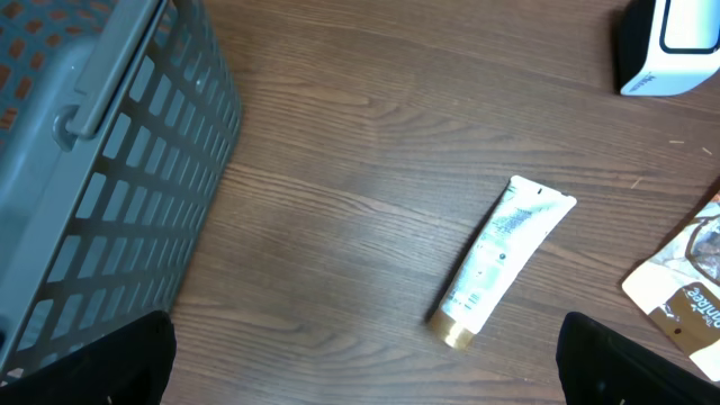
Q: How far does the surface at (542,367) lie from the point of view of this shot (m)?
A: I'd estimate 0.419 m.
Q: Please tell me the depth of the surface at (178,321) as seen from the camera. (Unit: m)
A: It's about 0.422 m away.
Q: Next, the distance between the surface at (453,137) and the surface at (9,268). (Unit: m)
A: It comes to 0.417 m.
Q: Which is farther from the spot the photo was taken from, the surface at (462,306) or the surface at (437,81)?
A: The surface at (437,81) is farther.
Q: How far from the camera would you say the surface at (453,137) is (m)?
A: It's roughly 0.457 m from the lens.
